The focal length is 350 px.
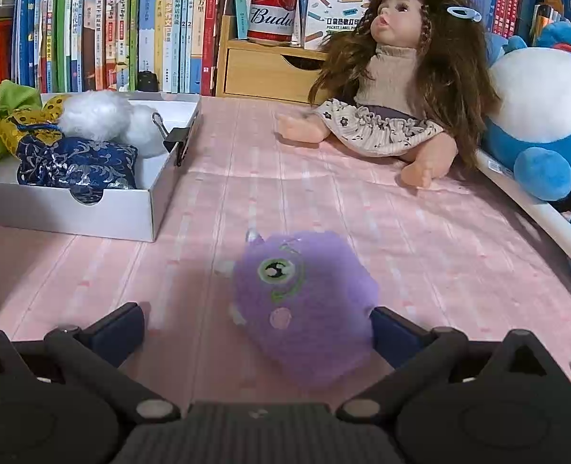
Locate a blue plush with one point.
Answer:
(558, 119)

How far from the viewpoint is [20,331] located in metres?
0.13

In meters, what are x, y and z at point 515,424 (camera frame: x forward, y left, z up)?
(0.046, -0.042, -0.034)

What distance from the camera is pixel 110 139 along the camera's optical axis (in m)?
0.23

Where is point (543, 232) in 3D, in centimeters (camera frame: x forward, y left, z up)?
(28.6, -25.8, -0.3)

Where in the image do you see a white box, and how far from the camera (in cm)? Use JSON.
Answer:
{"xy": [72, 209], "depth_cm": 17.7}

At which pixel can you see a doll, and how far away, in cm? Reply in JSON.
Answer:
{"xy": [396, 75], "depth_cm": 34.0}

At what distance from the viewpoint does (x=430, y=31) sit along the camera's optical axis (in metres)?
0.31

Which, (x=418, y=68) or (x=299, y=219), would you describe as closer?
(x=299, y=219)

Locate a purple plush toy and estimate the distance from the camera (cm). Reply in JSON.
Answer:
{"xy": [302, 298], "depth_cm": 13.2}

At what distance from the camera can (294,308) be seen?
0.426 ft

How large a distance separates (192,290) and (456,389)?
140 millimetres

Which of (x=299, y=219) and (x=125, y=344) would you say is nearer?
(x=125, y=344)

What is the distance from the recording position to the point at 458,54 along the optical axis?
0.925 feet

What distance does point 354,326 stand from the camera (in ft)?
0.42

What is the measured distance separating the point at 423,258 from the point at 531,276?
0.329ft

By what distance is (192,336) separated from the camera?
0.15 m

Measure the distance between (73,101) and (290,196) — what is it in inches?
7.30

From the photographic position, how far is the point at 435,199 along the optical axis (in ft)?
0.98

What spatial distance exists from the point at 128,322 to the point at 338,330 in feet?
0.24

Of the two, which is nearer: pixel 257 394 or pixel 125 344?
pixel 125 344
